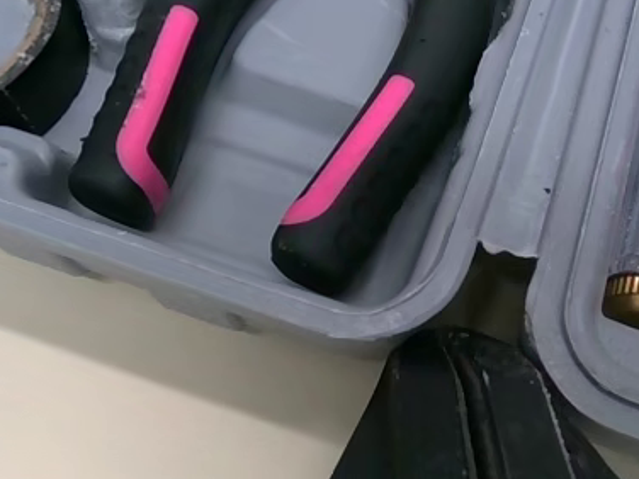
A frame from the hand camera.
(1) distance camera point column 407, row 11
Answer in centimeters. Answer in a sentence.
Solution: The distance between the lens and point column 407, row 11 is 11.4 centimeters.
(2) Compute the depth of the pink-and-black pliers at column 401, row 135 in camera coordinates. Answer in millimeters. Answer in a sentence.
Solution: The estimated depth of the pink-and-black pliers at column 401, row 135 from the camera is 93 millimeters.
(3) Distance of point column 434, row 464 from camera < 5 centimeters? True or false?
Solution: false
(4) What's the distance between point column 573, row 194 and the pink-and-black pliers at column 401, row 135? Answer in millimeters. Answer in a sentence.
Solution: Taking depth into account, point column 573, row 194 and the pink-and-black pliers at column 401, row 135 are 25 millimeters apart.
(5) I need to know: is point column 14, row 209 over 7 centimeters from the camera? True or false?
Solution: true
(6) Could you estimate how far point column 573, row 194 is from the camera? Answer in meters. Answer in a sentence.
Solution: From where the picture was taken, point column 573, row 194 is about 0.088 meters away.
